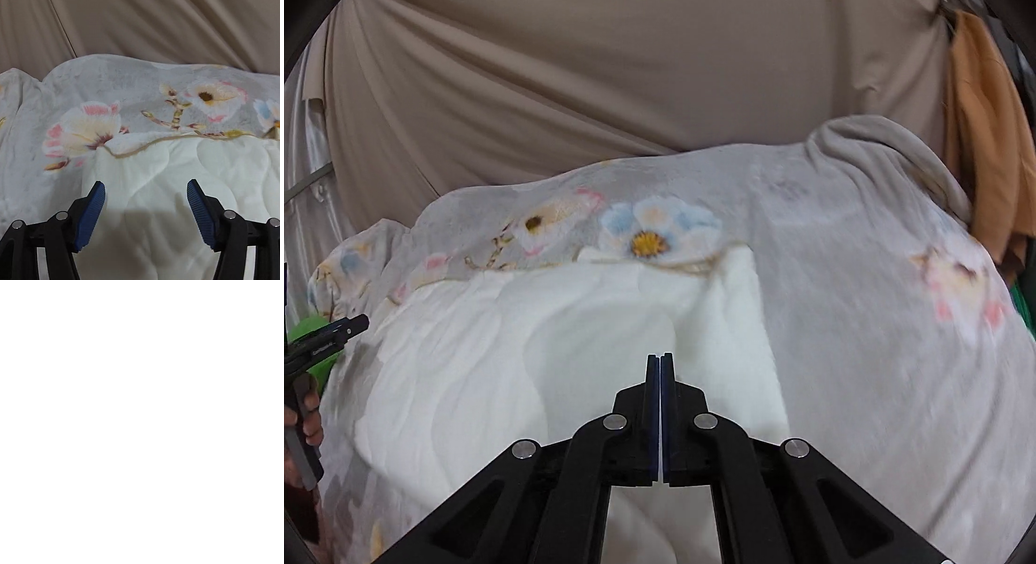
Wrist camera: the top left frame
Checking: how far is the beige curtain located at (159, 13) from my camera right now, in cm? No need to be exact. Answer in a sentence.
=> From the lens, the beige curtain located at (159, 13) is about 36 cm away.
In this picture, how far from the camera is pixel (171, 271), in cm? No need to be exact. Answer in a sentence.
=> Seen from the camera, pixel (171, 271) lies at a depth of 10 cm.
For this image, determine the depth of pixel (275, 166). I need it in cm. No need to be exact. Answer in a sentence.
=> The depth of pixel (275, 166) is 15 cm.
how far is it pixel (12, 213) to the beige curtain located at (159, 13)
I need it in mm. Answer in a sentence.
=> Measured point to point, pixel (12, 213) and the beige curtain located at (159, 13) are 568 mm apart.
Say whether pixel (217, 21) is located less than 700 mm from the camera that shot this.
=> yes
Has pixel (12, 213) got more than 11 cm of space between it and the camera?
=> yes
